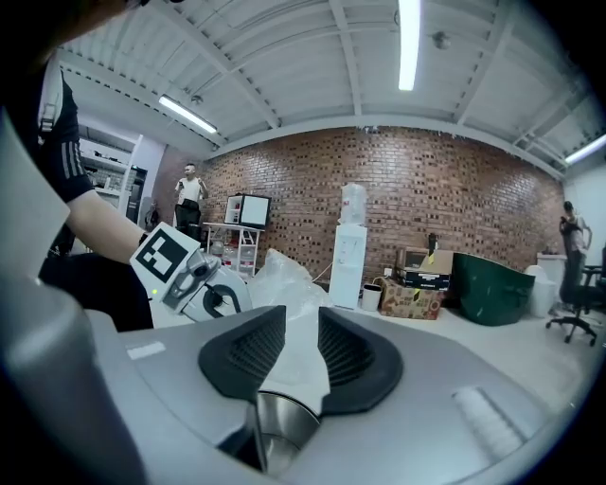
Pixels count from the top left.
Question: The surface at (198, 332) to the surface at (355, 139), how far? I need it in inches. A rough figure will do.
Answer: 94 inches

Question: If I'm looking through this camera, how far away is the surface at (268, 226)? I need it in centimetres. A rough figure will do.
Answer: 218 centimetres

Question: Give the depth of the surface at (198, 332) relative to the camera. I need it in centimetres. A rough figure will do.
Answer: 6 centimetres

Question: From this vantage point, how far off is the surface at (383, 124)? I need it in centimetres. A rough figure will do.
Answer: 164 centimetres

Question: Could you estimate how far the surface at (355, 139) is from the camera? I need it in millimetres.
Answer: 1767 millimetres

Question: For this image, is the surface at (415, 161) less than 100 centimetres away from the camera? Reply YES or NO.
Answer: NO

